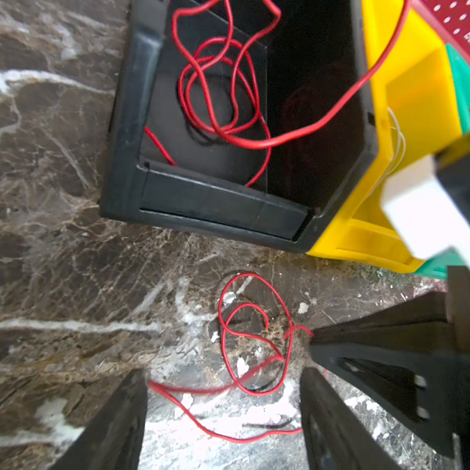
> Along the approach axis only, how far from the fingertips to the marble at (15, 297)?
Roughly 2.7 cm ahead of the tips.
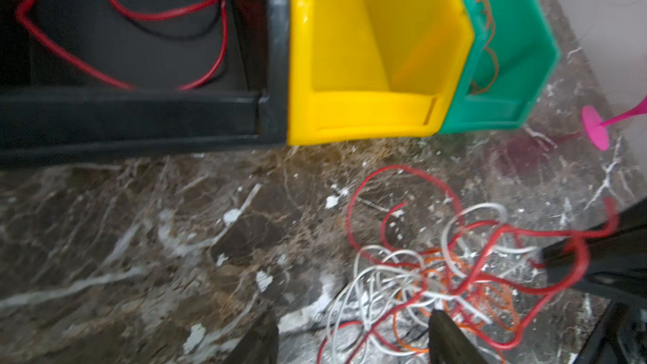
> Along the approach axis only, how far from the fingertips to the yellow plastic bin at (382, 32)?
Roughly 19.6 cm ahead of the tips.
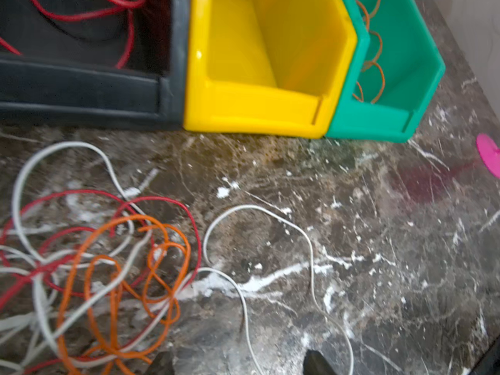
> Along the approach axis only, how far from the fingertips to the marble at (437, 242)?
Roughly 18.8 cm ahead of the tips.
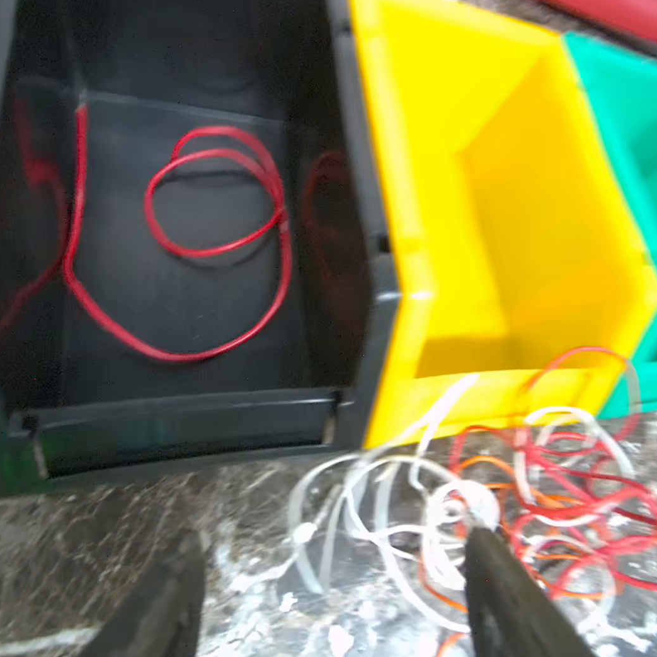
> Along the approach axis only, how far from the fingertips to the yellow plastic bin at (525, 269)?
Roughly 15.3 cm ahead of the tips.
